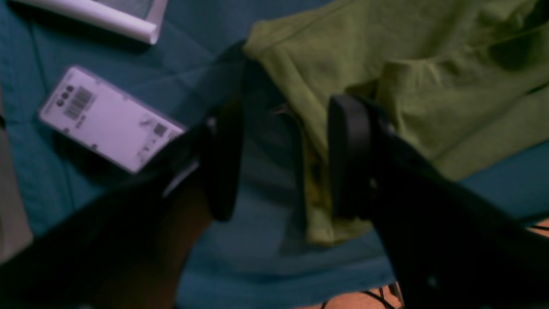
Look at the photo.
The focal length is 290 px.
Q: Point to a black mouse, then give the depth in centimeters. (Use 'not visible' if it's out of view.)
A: not visible
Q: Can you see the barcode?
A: yes
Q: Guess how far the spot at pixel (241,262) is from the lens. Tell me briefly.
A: I'd estimate 23.0 cm.
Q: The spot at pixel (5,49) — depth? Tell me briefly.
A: That's 23.2 cm.
